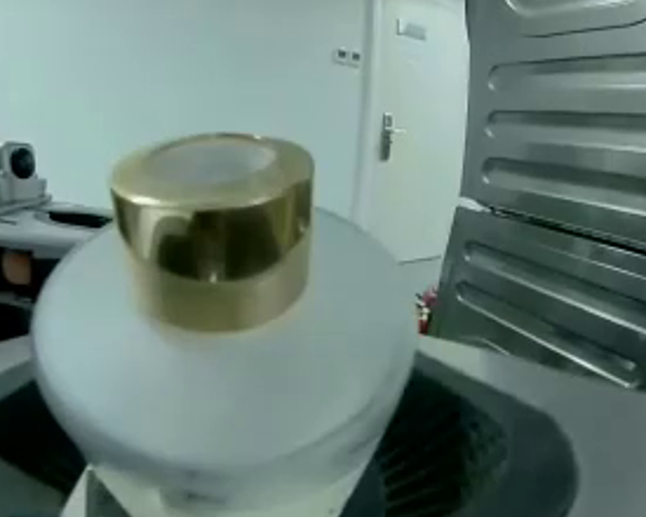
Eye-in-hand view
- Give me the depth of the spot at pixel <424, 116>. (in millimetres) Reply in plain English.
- The spot at pixel <424, 116> has a depth from the camera of 2556 millimetres.
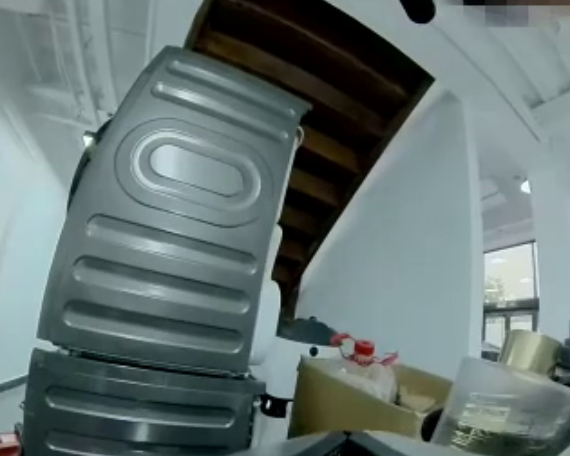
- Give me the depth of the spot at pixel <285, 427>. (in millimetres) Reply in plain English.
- The spot at pixel <285, 427> has a depth from the camera of 1056 millimetres.
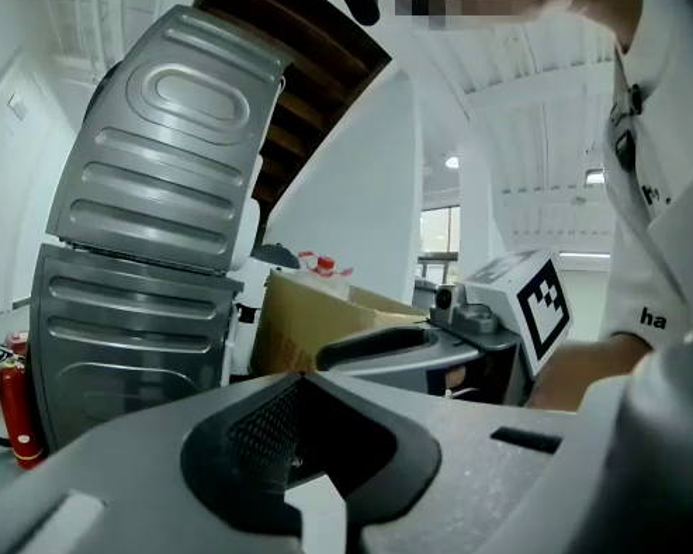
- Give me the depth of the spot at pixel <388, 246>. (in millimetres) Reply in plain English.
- The spot at pixel <388, 246> has a depth from the camera of 1164 millimetres.
